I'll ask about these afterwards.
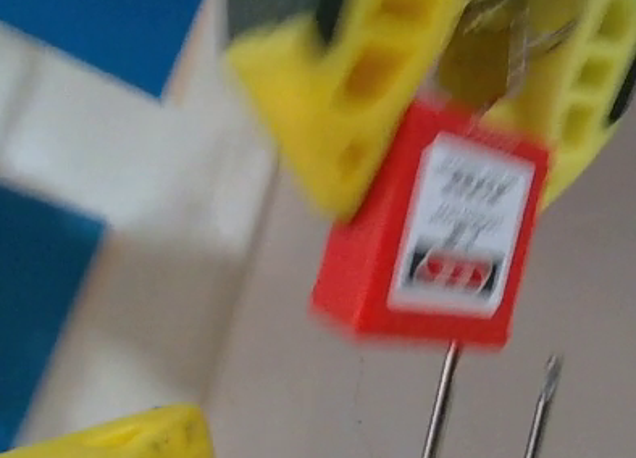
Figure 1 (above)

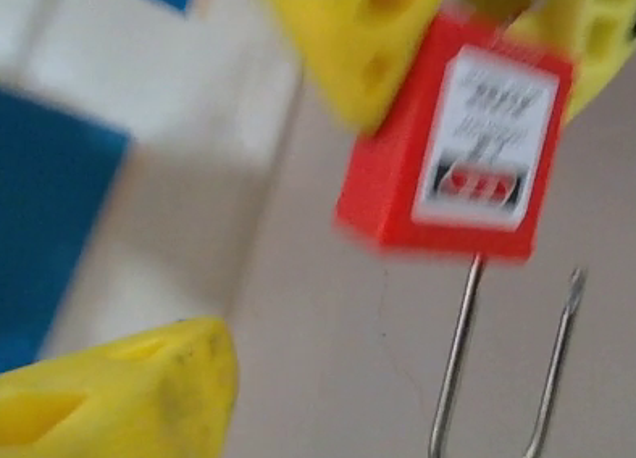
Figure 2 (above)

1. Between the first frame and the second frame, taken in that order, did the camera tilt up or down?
down
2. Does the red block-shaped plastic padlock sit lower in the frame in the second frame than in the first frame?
no
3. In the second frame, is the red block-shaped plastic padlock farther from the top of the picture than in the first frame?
no
